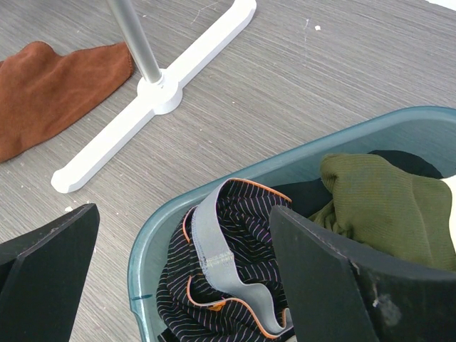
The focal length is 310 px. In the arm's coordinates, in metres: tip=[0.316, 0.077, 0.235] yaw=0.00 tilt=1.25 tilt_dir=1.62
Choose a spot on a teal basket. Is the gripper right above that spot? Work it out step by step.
Teal basket: pixel (437, 133)
Going straight down, the gripper lands at: (202, 246)
Offset right in the picture ≈ 0.220 m
Offset up in the picture ≈ 0.101 m
Picture right, in the arm's axes = (cos(yaw), sin(yaw)) = (cos(0.00), sin(0.00)) = (1.000, 0.000)
Picture up, in the arm's axes = (-sin(yaw), cos(yaw)) = (0.000, 1.000)
Move = offset right × picture right + offset up × picture up = 0.220 × (1.000, 0.000) + 0.101 × (0.000, 1.000) = (0.220, 0.101) m
New position = tip + move = (0.316, 0.077) + (0.220, 0.101) = (0.536, 0.178) m
Distance to move = √(0.220² + 0.101²) = 0.242 m
Lined up (within 0.02 m)? 0.242 ≥ 0.02, so no
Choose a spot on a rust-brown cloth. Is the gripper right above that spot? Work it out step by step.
Rust-brown cloth: pixel (33, 92)
Going straight down, the gripper lands at: (202, 246)
Offset right in the picture ≈ -0.233 m
Offset up in the picture ≈ 0.219 m
Picture right, in the arm's axes = (cos(yaw), sin(yaw)) = (cos(0.00), sin(0.00)) = (1.000, 0.000)
Picture up, in the arm's axes = (-sin(yaw), cos(yaw)) = (0.000, 1.000)
Move = offset right × picture right + offset up × picture up = -0.233 × (1.000, 0.000) + 0.219 × (0.000, 1.000) = (-0.233, 0.219) m
New position = tip + move = (0.316, 0.077) + (-0.233, 0.219) = (0.083, 0.296) m
Distance to move = √((-0.233)² + 0.219²) = 0.320 m
Lined up (within 0.02 m)? 0.320 ≥ 0.02, so no
